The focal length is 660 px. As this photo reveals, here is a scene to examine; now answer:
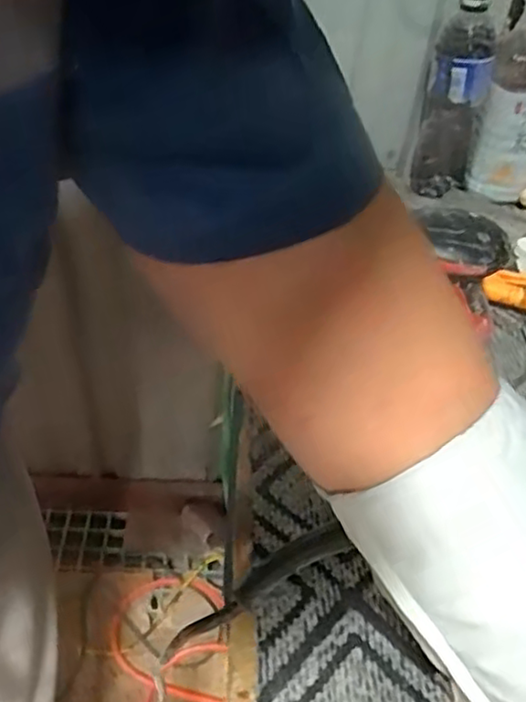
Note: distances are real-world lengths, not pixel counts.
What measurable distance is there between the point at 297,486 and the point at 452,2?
1.836 ft

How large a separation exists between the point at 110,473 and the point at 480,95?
98.4 cm

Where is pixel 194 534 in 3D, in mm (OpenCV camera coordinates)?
(-139, 370, 1327)

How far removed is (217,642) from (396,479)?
3.434ft

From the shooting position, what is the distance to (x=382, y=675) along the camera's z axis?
1.276 ft

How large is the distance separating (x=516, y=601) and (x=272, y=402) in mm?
111

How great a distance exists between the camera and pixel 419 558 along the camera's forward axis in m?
0.24

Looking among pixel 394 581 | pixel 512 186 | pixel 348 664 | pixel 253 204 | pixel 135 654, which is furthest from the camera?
pixel 135 654

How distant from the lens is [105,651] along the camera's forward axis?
116.1cm

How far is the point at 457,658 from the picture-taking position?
259 mm

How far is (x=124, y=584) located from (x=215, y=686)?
0.26m

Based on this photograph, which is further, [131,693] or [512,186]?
[131,693]

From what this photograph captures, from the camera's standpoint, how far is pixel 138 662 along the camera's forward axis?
113.4cm

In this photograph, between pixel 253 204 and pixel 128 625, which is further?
pixel 128 625

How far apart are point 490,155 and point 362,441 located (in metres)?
0.65

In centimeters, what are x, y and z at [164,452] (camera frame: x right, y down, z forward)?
(-19.7, 20.3, 132.8)

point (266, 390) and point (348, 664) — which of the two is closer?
point (266, 390)

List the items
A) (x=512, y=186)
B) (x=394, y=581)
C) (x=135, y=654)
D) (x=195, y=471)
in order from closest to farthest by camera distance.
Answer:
(x=394, y=581) < (x=512, y=186) < (x=135, y=654) < (x=195, y=471)

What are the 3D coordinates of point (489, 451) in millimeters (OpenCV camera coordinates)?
(79, 35, 230)

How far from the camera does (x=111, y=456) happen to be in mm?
1313

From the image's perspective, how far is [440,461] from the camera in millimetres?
225

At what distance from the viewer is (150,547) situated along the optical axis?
130.7 cm

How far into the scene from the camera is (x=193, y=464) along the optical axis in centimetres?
135.5
